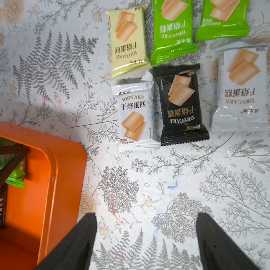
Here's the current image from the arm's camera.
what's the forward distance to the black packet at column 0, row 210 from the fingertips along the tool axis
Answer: 0.102 meters
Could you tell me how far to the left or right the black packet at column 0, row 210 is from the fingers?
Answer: Left by 0.236 meters
